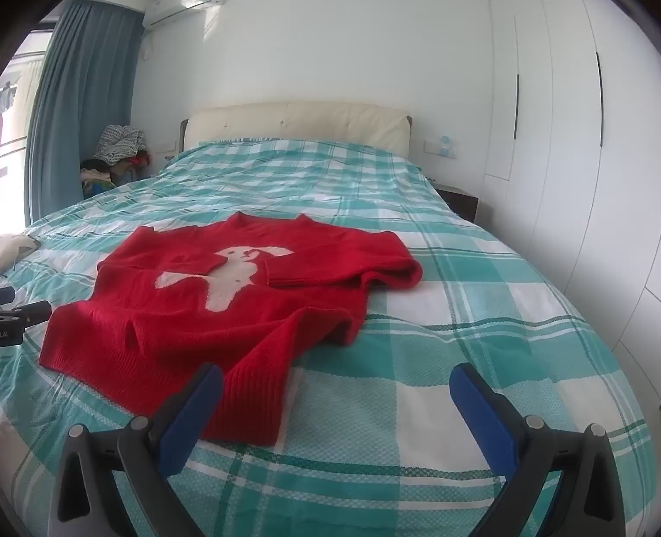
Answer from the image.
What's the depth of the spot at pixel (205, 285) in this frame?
0.267 m
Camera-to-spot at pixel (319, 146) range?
1.452 m
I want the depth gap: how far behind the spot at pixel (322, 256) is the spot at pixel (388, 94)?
1.205 m
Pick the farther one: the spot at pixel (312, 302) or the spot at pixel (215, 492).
the spot at pixel (312, 302)
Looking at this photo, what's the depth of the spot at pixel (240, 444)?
0.129 m
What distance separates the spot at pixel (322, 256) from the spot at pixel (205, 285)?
0.162 m
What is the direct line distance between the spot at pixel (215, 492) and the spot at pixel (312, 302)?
0.194 m
